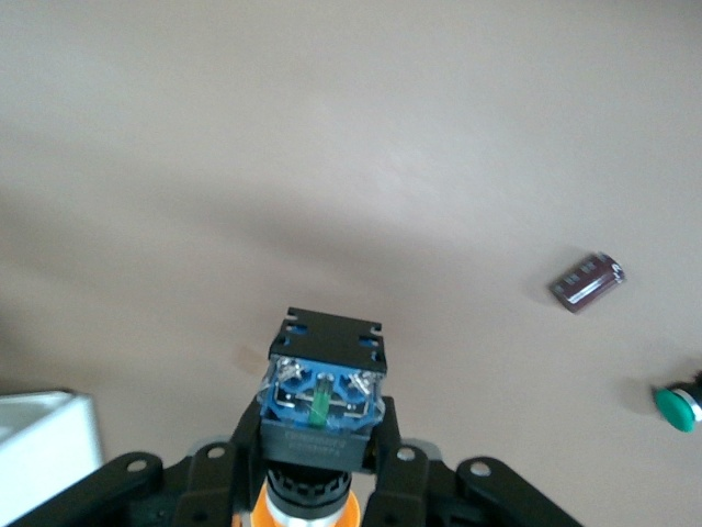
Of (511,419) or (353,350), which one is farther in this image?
(511,419)

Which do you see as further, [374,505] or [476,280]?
[476,280]

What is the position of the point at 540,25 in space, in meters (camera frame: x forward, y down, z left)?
(0.351, -0.200, -0.156)

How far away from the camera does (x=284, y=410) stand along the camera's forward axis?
0.445 feet

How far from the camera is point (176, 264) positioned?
0.406 m

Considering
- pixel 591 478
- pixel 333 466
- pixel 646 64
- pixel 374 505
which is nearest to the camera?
pixel 374 505

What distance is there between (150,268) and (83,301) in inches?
3.14

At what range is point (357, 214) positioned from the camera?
386 millimetres

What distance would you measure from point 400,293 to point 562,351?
160 millimetres

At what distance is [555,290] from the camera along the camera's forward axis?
37.2 centimetres

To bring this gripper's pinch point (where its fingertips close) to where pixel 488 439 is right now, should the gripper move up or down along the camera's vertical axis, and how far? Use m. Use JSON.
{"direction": "down", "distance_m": 0.110}

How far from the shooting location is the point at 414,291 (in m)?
0.394

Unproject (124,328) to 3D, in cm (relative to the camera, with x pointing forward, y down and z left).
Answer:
(42.0, 6.3, 22.8)

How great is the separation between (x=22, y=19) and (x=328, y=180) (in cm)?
31.0

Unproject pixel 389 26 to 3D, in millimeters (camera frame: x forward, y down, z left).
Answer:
(359, -203, -31)

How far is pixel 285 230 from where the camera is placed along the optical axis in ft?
1.290

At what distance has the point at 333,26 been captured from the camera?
0.362m

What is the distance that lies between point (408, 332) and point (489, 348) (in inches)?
3.05

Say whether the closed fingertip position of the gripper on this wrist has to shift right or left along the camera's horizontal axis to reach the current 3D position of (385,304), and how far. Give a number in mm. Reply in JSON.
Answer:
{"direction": "right", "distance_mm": 40}

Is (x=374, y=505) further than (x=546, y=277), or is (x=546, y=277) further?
(x=546, y=277)

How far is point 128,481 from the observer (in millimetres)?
103

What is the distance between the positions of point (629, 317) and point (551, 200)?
131mm

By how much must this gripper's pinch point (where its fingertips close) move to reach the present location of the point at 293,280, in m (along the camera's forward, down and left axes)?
(0.236, -0.045, 0.046)

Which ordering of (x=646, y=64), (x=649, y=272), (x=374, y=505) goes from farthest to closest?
(x=649, y=272)
(x=646, y=64)
(x=374, y=505)

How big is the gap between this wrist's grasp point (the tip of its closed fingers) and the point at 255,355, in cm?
26.7

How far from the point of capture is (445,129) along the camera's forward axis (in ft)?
1.211

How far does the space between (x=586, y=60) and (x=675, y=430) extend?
0.349m
